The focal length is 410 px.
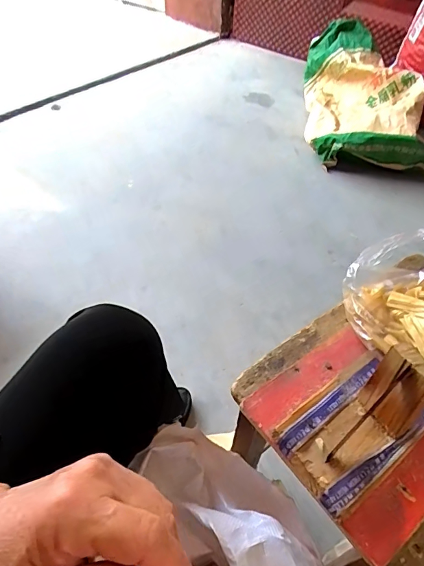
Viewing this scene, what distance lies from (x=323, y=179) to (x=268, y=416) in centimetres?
128.4

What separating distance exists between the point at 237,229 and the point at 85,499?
1094 mm

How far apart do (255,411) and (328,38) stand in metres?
1.75

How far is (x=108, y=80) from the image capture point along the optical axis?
189.1cm

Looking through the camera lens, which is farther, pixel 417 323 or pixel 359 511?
pixel 417 323

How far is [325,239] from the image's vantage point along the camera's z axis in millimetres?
1210

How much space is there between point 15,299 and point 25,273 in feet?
0.22

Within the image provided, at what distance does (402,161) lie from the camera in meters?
1.42

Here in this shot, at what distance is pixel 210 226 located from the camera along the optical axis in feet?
4.11

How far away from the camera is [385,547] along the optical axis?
308 millimetres

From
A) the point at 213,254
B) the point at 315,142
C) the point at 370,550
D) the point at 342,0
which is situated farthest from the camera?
the point at 342,0

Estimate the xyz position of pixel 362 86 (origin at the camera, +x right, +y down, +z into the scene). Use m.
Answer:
(0.591, -0.767, 1.620)

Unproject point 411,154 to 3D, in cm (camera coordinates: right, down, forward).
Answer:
(68.0, -43.4, 139.2)

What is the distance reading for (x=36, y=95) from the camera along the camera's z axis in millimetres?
1679

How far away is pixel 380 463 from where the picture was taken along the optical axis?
32.8 centimetres

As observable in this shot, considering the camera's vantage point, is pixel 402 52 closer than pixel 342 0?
Yes

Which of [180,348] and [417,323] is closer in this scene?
[417,323]

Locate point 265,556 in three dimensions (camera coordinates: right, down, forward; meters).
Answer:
(0.053, 0.268, 0.394)

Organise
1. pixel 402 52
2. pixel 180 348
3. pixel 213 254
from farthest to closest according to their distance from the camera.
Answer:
pixel 402 52 > pixel 213 254 > pixel 180 348

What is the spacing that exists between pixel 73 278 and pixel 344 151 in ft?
3.21

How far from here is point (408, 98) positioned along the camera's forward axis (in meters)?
1.46

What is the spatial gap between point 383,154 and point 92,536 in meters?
1.48

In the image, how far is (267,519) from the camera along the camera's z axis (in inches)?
18.18
